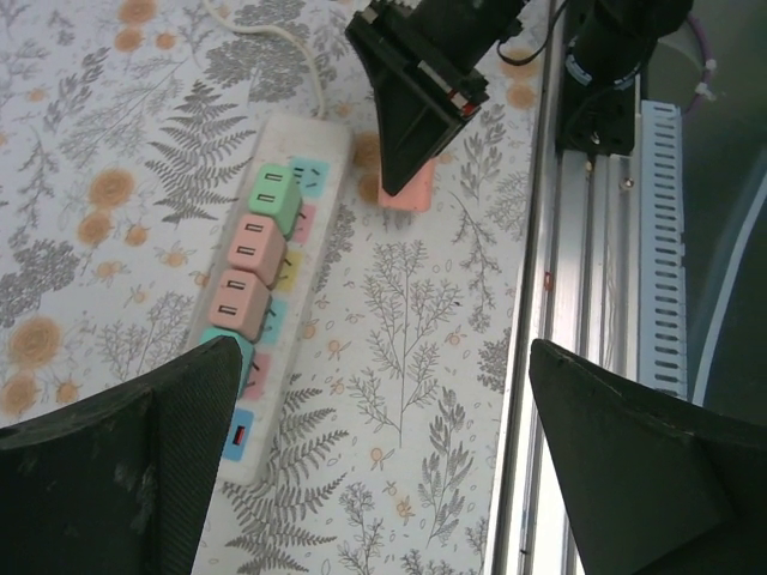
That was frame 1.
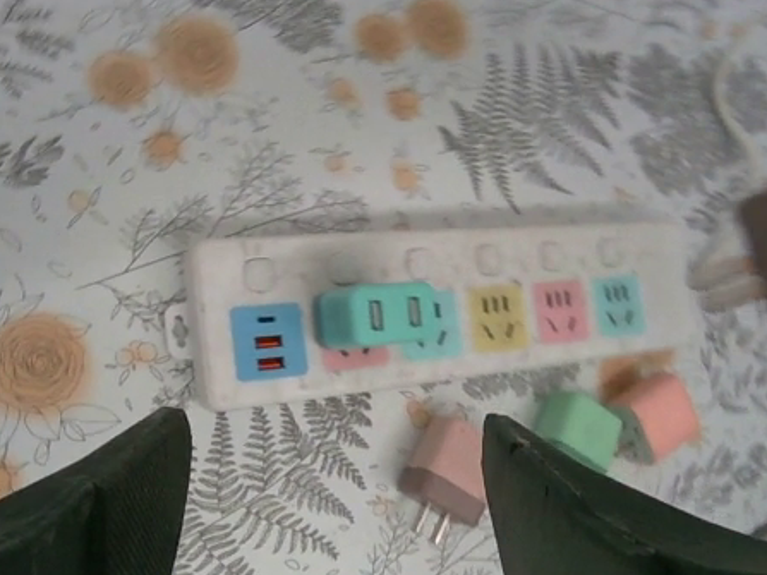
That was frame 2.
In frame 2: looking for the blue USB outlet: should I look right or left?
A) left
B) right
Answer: B)
